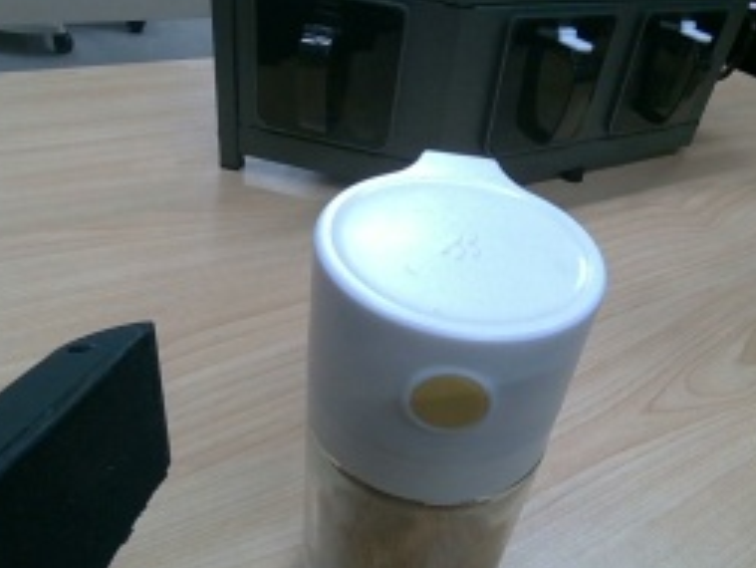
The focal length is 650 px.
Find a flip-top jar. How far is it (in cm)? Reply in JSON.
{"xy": [446, 396], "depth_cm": 15.7}
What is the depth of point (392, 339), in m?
0.152
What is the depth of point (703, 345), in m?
0.399
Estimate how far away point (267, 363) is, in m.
0.345
